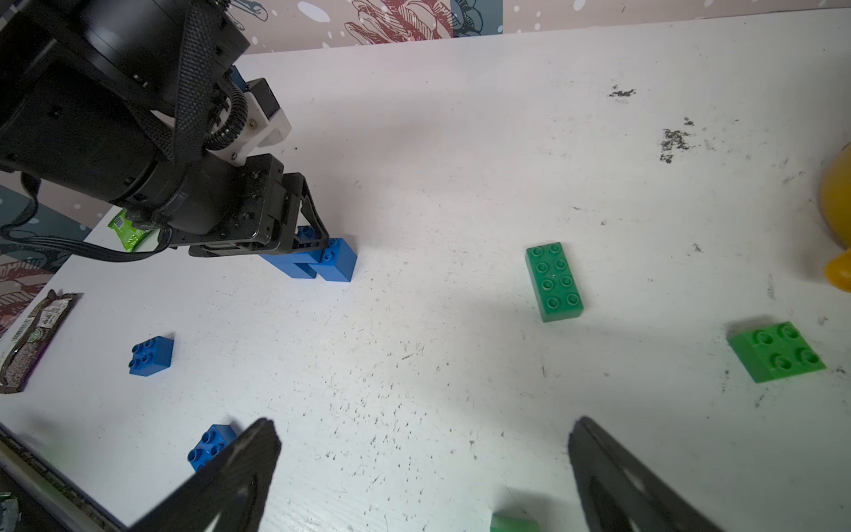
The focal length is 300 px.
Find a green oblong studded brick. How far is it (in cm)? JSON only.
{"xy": [556, 294], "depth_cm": 26.0}
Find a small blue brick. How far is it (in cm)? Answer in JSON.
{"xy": [152, 353], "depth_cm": 33.5}
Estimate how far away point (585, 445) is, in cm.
8.7
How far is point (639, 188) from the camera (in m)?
0.309
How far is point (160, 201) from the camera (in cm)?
18.2
